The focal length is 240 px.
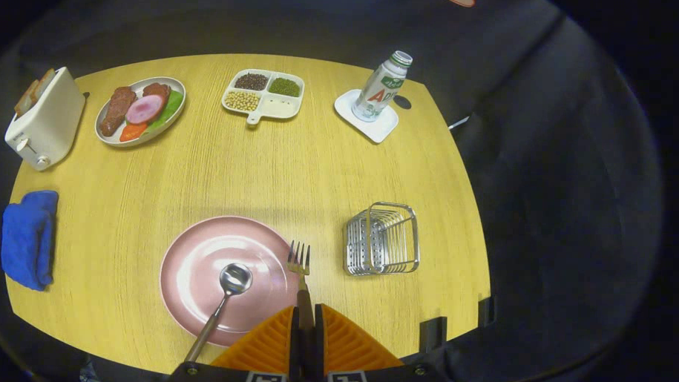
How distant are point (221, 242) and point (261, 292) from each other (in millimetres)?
96

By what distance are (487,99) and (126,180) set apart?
1.075 meters

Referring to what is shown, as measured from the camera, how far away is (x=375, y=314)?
325 millimetres

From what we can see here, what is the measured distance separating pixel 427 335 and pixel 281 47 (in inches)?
31.93

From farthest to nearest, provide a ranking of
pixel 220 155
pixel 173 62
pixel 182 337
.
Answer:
pixel 173 62 → pixel 220 155 → pixel 182 337

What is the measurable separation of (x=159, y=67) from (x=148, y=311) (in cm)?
62.4

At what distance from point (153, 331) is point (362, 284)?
321mm

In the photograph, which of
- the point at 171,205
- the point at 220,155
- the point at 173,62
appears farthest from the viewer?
the point at 173,62

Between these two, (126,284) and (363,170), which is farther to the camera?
(363,170)

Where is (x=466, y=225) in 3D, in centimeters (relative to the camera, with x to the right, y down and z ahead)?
(28.9, 8.0, 49.3)

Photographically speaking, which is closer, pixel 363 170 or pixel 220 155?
pixel 220 155

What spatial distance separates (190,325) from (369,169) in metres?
0.417

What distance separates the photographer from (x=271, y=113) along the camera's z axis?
43.1cm

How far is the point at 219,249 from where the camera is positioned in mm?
288

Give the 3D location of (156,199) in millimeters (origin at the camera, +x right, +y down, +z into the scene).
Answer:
(-269, 8, 289)

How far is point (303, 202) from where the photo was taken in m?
0.377

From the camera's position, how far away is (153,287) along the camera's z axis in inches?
9.05

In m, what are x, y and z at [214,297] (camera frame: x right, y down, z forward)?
(-0.161, 0.156, 0.256)

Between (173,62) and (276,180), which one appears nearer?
(276,180)

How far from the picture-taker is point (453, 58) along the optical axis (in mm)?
613

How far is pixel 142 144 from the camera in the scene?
0.315m

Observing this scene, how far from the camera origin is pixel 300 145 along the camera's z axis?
43.1cm

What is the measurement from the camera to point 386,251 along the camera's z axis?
37.4cm
